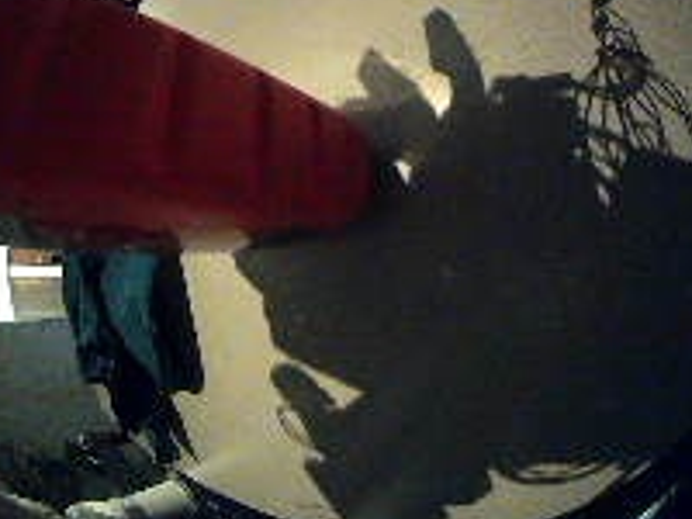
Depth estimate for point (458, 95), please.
80 millimetres
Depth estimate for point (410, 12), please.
79 millimetres
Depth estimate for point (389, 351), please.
111 millimetres
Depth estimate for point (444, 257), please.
94 millimetres
